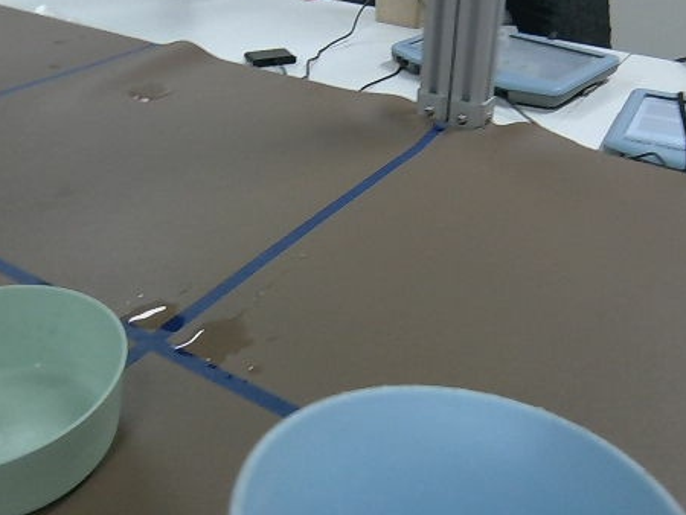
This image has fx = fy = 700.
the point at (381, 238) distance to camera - 48.3 centimeters
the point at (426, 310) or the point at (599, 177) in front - the point at (426, 310)
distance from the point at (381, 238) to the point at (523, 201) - 12.3 centimeters
